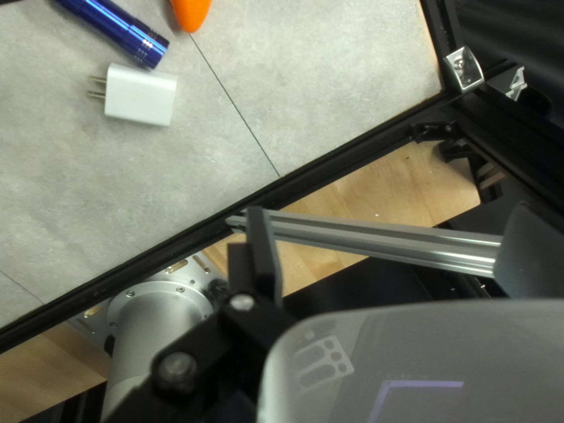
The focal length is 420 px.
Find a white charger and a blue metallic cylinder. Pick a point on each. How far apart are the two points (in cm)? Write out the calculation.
White charger: at (138, 96), depth ~ 32.5 cm
Blue metallic cylinder: at (130, 28), depth ~ 30.3 cm
Gap across the image ~ 4.3 cm
Depth gap = 32.5 - 30.3 = 2.2 cm
Total distance = sqrt(gap across the image**2 + depth gap**2) = sqrt(4.3**2 + 2.2**2) = 4.8 cm
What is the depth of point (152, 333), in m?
0.419
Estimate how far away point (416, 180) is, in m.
0.421
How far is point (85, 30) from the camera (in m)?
0.319
